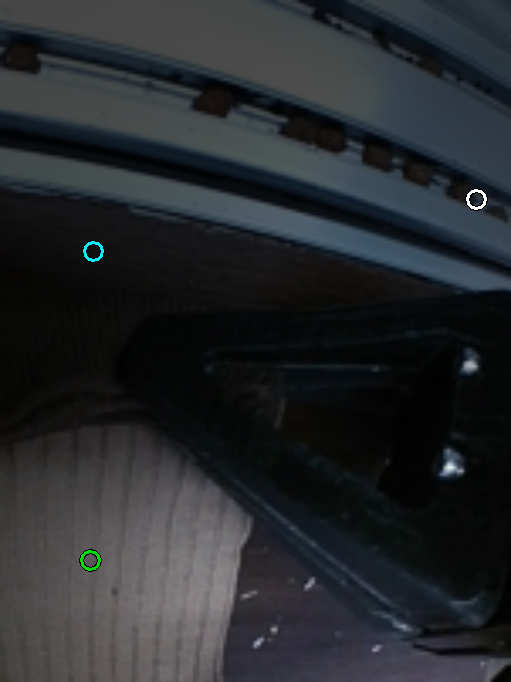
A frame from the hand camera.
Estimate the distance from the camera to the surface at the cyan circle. roughly 0.12 m
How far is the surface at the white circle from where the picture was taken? roughly 0.15 m
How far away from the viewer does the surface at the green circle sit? roughly 0.13 m
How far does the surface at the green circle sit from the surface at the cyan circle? roughly 0.08 m
